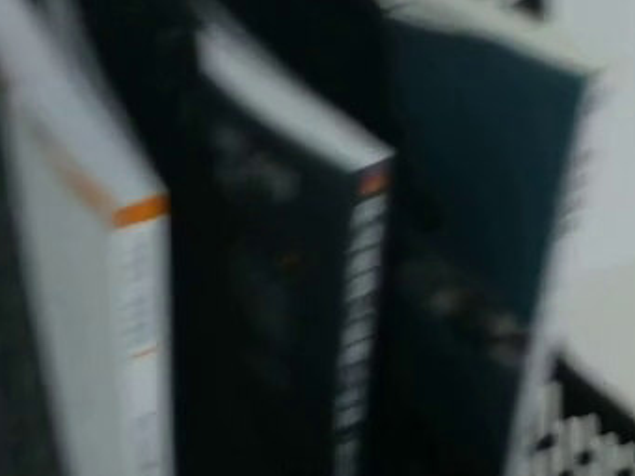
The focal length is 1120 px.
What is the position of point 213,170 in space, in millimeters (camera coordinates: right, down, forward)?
(-40, -26, 433)

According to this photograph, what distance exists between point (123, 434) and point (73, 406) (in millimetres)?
45

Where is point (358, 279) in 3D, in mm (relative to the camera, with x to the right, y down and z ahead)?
(14, 14, 388)

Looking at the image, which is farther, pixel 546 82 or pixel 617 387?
pixel 617 387

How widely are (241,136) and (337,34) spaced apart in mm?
105

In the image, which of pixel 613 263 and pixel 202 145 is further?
pixel 613 263

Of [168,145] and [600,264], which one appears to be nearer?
[168,145]

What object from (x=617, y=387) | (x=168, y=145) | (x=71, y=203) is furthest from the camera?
(x=617, y=387)

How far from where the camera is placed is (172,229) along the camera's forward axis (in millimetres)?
469

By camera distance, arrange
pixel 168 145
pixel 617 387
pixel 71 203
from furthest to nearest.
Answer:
1. pixel 617 387
2. pixel 168 145
3. pixel 71 203

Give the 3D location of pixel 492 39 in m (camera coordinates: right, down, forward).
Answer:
(0.065, -0.075, 0.442)

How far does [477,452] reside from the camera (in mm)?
507

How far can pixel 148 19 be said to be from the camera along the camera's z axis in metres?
0.454

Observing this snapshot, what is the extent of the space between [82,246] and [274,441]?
0.152 meters

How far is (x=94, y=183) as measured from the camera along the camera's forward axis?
1.041 ft

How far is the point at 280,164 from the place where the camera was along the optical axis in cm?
39.6

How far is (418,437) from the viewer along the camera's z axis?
0.539m

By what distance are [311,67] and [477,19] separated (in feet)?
0.286

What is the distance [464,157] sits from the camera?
0.469 m

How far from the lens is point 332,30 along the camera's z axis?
1.636 ft

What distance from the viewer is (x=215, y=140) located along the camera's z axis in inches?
16.81

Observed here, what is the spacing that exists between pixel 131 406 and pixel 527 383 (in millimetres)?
194

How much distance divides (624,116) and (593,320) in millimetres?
148
